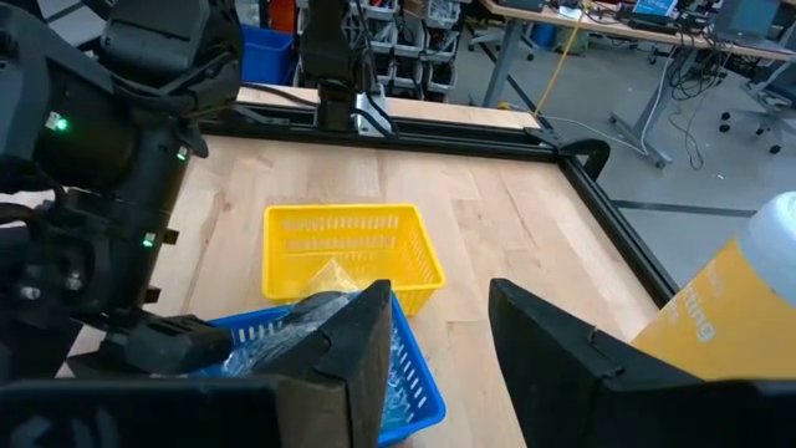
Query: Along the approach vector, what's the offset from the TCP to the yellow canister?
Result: 0.102m
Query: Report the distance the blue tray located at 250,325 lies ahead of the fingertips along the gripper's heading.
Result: 0.148m
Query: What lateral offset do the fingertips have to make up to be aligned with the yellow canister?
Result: Right: 0.178m
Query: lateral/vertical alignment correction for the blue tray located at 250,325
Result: Left: 0.117m and down: 0.111m
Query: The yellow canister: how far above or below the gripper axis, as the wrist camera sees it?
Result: Down: 0.086m
